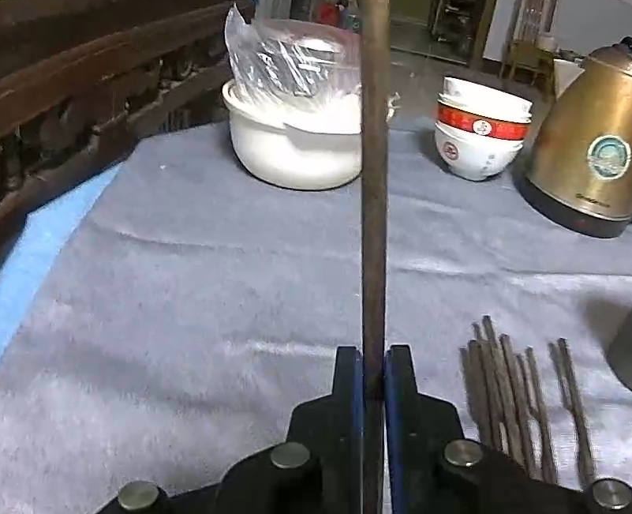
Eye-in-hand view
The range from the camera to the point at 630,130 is 44.5 centimetres.
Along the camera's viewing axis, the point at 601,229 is 50.4 centimetres out.
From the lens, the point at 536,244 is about 47.5 centimetres away.
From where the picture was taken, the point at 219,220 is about 43.5 centimetres away.
